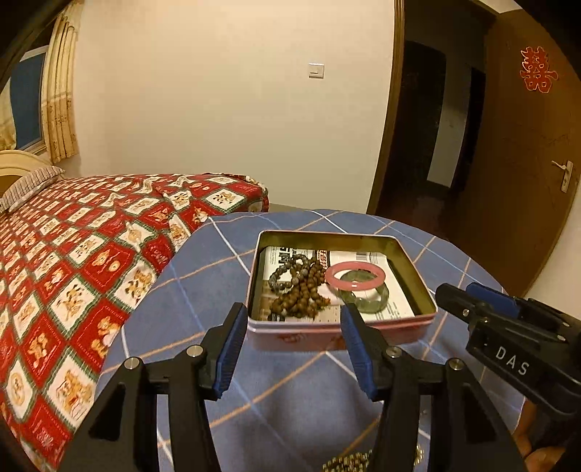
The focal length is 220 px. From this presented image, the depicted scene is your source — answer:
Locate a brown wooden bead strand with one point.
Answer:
[301,291]

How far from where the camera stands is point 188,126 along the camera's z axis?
129.7 cm

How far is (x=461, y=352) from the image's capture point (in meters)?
0.194

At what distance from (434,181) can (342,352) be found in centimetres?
334.4

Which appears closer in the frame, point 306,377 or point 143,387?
point 143,387

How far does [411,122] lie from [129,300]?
3.160m

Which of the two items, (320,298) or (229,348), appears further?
(320,298)

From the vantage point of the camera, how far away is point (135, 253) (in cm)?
29.0

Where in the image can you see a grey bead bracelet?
(287, 271)

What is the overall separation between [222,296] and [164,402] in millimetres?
143

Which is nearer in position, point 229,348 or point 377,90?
point 229,348

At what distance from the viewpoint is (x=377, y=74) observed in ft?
3.049

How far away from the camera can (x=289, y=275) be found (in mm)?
294

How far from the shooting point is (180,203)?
0.435m

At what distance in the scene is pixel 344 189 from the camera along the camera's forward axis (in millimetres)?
1418

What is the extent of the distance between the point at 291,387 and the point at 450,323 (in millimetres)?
220

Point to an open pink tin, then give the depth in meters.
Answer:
(319,332), 0.189 meters

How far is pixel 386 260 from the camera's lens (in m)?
0.329

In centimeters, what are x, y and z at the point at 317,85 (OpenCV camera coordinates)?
(14.4, -96.8, 105.2)

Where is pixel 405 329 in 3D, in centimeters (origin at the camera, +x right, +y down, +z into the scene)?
(11.4, 8.0, 19.5)
